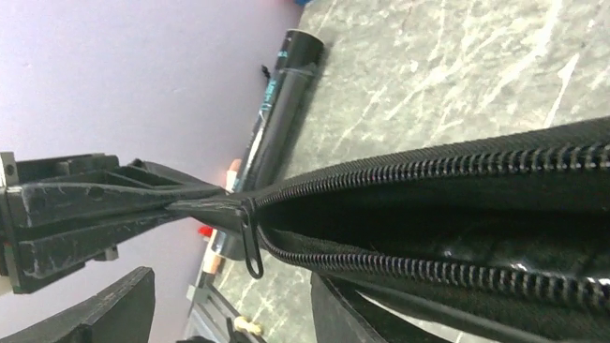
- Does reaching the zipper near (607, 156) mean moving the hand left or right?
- right
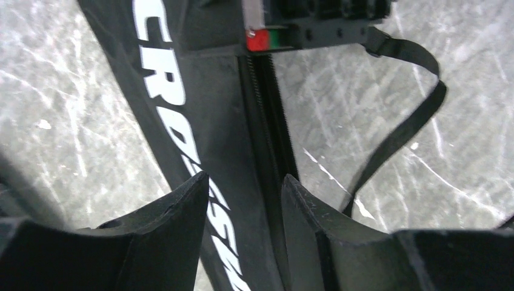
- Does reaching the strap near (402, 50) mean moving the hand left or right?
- right
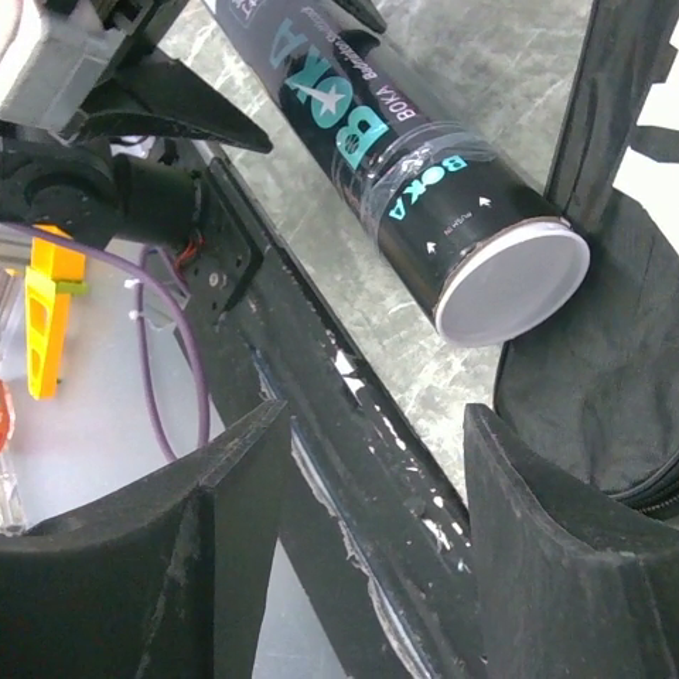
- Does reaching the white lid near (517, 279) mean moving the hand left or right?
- right
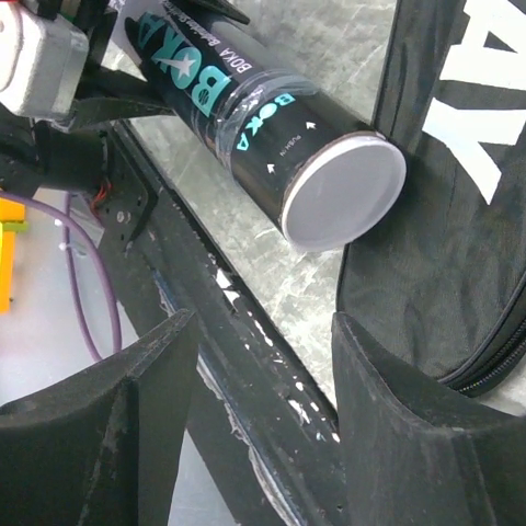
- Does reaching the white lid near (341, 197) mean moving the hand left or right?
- right
